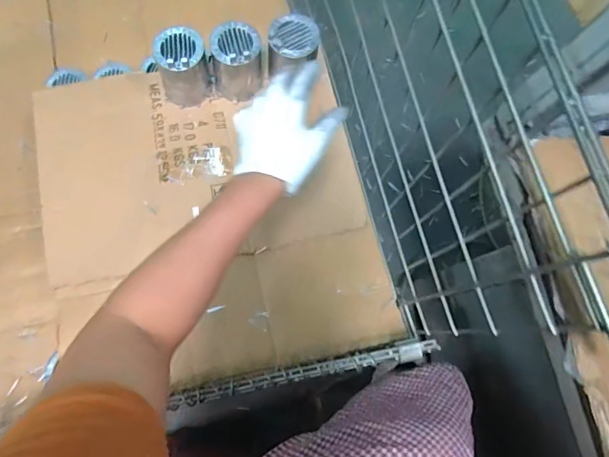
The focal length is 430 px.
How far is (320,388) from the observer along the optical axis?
102.7 cm

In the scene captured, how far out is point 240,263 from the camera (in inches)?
28.99

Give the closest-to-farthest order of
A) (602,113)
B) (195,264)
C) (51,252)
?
(195,264), (602,113), (51,252)

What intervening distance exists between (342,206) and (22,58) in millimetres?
803

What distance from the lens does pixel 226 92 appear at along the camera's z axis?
2.545 feet

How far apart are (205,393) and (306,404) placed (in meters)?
0.480

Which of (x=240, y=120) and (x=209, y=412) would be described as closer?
(x=240, y=120)

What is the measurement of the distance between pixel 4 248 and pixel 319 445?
2.424ft

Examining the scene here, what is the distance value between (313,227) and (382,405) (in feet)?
1.015

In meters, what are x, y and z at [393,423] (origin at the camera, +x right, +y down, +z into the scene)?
(0.107, 0.237, 0.530)

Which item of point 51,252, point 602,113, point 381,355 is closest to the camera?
point 602,113

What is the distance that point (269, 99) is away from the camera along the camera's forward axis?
0.476 meters

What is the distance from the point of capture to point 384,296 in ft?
2.402

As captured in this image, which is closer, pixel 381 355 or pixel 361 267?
pixel 381 355

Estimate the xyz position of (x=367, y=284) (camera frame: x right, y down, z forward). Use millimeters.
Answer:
(106, 96, 741)

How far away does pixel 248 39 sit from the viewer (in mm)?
707

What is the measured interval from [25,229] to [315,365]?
0.663 meters

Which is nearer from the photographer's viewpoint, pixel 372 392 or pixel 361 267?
pixel 372 392

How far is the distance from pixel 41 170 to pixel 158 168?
21.2 cm

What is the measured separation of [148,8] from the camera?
1012 millimetres

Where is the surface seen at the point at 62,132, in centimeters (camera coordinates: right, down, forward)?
(-44.6, -17.6, 74.7)

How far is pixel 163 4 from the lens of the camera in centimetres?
99.6

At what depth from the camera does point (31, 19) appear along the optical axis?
93.4 cm
